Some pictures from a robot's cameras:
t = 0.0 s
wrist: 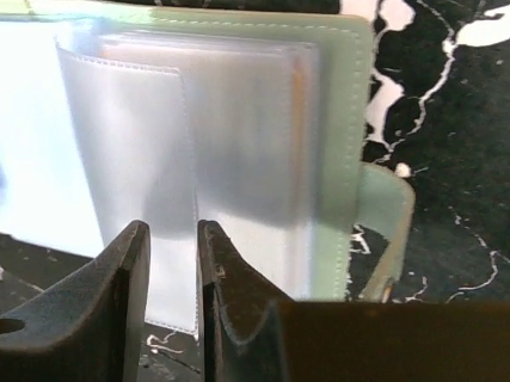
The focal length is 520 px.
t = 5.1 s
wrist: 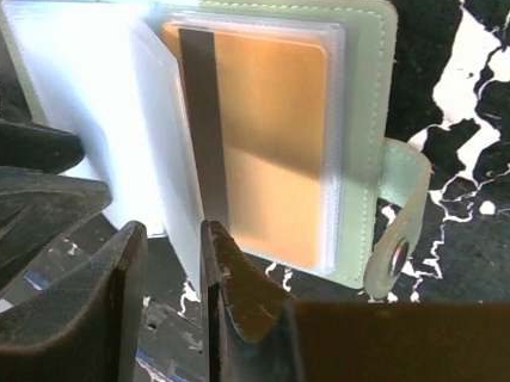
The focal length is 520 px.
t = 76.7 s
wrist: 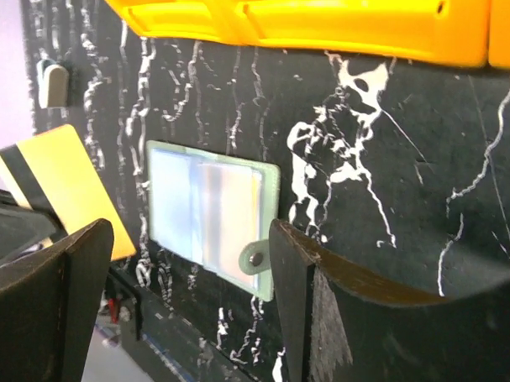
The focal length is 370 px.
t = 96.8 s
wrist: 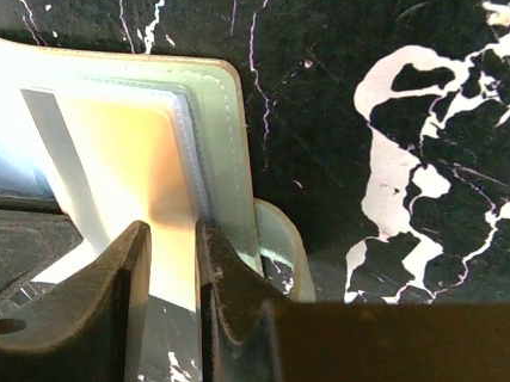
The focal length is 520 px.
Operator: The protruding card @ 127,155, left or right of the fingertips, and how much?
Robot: Measured sideways from the fingers, the position of the protruding card @ 127,155 is 1.1cm left.
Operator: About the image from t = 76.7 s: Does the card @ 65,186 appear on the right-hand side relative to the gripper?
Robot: nope
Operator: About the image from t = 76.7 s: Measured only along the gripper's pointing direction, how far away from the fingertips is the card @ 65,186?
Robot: The along-axis distance from the fingertips to the card @ 65,186 works out to 4.7cm.
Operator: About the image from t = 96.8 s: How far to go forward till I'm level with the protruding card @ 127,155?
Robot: Along the gripper's pointing direction, the protruding card @ 127,155 lies ahead of the fingertips by 1.3cm.
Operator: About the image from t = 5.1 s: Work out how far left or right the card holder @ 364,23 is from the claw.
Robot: Measured left/right from the fingertips, the card holder @ 364,23 sits 5.3cm right.
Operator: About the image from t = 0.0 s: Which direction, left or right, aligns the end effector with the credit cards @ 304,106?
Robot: The credit cards @ 304,106 lies to the gripper's right.
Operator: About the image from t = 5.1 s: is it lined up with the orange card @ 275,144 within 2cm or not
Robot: nope
